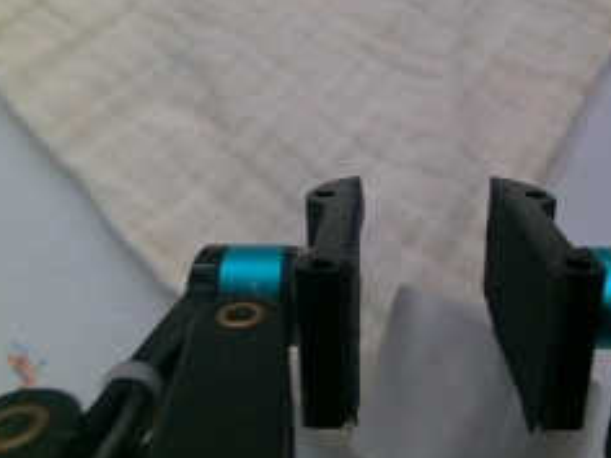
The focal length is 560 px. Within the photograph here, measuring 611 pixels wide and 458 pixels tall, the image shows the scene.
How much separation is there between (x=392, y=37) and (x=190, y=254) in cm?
9.2

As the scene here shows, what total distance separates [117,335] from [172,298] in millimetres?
14

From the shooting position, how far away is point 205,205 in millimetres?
147

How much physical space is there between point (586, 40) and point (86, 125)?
0.15 meters

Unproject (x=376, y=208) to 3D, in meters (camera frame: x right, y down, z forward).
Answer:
(0.019, -0.005, 0.144)

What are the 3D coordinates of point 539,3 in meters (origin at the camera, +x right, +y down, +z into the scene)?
(0.078, -0.075, 0.176)

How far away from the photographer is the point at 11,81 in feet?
0.56

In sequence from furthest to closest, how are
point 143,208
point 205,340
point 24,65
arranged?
1. point 24,65
2. point 143,208
3. point 205,340

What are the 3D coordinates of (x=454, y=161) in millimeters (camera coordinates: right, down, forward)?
(41, -18, 149)

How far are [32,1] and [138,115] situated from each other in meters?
0.06

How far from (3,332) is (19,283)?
1.2cm

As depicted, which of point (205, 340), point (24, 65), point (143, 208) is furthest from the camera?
point (24, 65)

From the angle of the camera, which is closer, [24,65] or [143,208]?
[143,208]

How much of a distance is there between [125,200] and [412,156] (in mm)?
76

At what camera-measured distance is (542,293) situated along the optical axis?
0.07 meters

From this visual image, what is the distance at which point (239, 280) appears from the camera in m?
0.08

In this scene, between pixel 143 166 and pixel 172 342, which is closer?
pixel 172 342

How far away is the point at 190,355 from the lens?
0.07 meters

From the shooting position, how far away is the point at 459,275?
0.408 ft

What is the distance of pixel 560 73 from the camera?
162 millimetres

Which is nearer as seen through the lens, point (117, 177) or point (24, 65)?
point (117, 177)

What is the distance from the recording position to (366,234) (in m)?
0.14

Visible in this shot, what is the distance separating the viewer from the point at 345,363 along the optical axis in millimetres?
76
